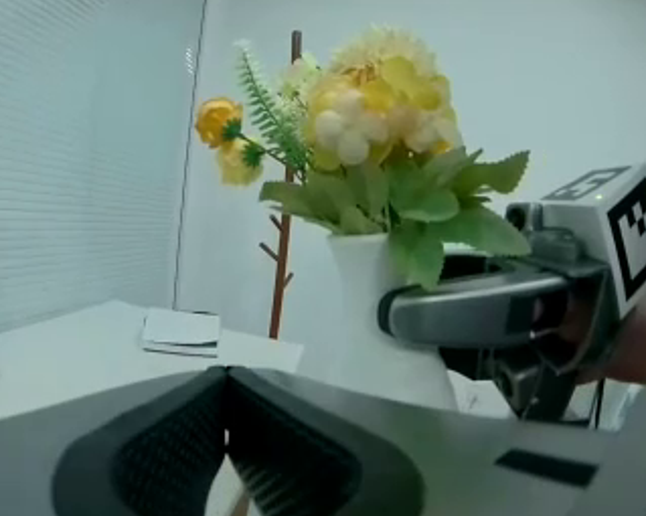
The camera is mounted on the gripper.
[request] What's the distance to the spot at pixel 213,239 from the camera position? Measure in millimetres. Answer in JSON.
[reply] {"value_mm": 1372}
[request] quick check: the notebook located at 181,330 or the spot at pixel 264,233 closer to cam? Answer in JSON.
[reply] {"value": "notebook located at 181,330"}
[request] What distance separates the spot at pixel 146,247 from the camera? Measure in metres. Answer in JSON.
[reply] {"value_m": 0.944}
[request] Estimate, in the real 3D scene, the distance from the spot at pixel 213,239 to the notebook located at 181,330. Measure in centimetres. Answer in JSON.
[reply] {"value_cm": 86.4}
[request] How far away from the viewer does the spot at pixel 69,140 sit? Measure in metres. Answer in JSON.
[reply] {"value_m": 0.541}
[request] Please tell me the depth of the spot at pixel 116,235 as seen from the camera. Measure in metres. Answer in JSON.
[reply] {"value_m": 0.777}
